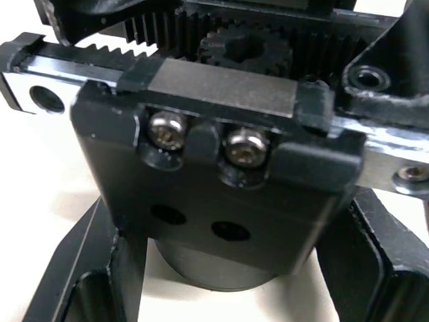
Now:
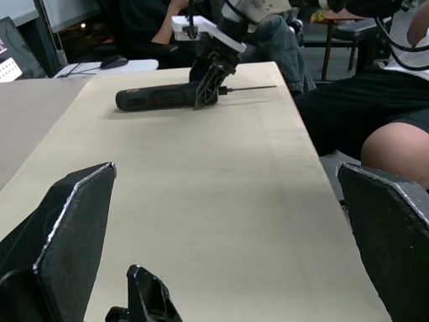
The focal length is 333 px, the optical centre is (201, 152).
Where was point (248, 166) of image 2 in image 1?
out of view
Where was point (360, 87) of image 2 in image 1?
out of view
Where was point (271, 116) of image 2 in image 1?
out of view
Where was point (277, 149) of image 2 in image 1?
out of view
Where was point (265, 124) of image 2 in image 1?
out of view
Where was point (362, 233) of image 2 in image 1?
on the gripper
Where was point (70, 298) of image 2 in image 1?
on the gripper
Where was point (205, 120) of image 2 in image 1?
out of view
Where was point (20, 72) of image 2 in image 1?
out of view
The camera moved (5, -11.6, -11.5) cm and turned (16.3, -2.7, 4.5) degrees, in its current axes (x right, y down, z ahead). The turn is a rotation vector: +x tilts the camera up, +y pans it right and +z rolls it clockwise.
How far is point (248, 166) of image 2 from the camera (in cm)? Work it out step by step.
Same point in image 1: out of view, so can't triangulate
Estimated depth ≈ 40.9 cm
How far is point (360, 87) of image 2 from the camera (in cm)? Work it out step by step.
Same point in image 1: out of view, so can't triangulate
Estimated depth ≈ 90.4 cm
